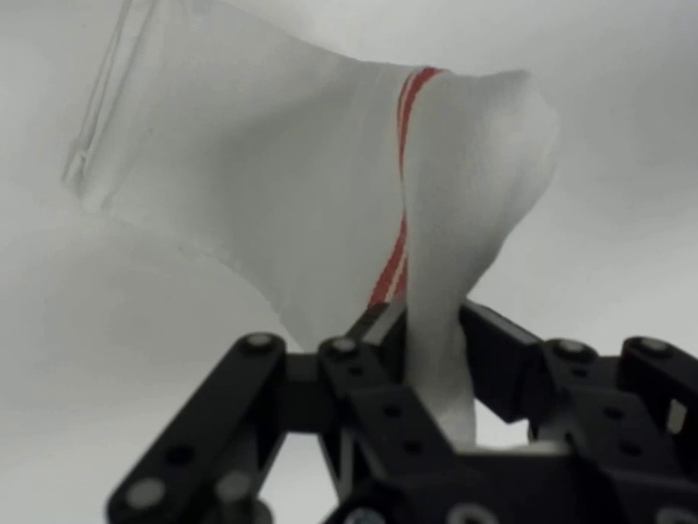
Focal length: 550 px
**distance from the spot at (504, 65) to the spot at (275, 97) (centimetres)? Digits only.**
15.1

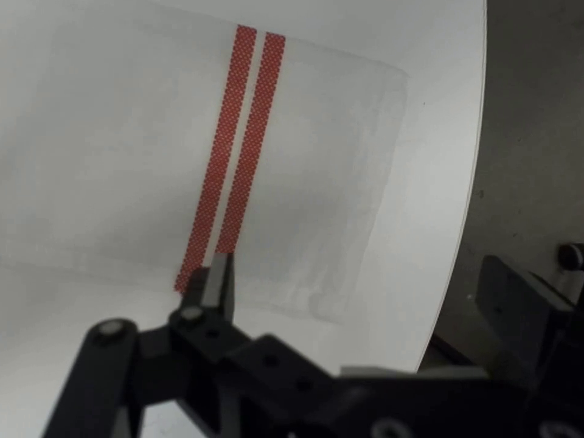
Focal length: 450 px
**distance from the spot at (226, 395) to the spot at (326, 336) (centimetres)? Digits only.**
16.4

